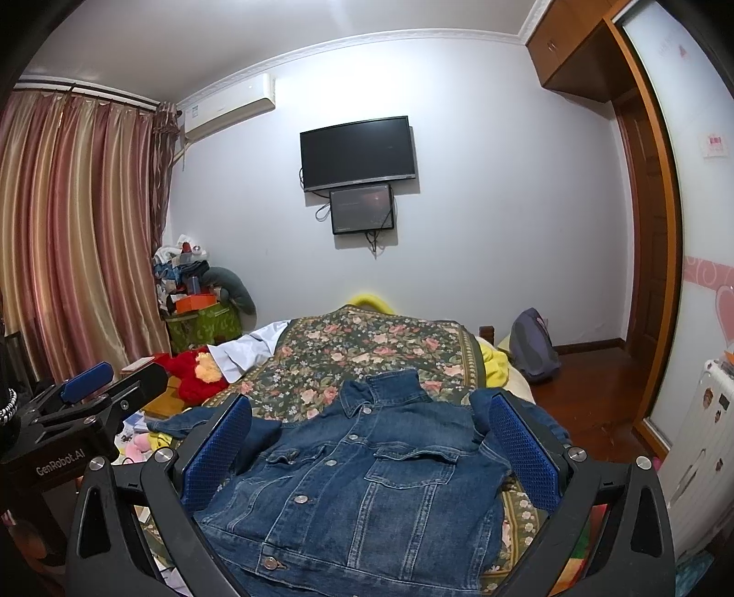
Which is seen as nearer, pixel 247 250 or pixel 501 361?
pixel 501 361

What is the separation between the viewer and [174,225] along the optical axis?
77.99 inches

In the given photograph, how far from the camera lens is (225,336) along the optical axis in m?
1.845

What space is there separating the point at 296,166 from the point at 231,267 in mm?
913

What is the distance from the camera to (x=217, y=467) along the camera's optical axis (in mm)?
77

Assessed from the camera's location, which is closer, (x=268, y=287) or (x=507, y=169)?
(x=507, y=169)

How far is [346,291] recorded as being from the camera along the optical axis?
6.315ft

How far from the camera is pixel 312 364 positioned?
92.9 centimetres

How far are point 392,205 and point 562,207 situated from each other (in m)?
1.183

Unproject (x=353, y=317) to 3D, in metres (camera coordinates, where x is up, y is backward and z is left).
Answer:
(-0.030, -1.153, 0.070)

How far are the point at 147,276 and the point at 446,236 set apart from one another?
7.042 feet

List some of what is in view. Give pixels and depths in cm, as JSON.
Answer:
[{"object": "grey backpack", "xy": [532, 345], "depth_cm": 155.3}]

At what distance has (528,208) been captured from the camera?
5.157 feet

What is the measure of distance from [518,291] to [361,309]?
117.1 cm

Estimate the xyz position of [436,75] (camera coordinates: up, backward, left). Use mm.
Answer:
(1617, -1415, -454)

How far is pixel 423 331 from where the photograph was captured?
102.0 cm

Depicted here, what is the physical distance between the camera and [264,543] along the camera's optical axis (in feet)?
0.716

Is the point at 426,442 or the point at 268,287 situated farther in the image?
the point at 268,287
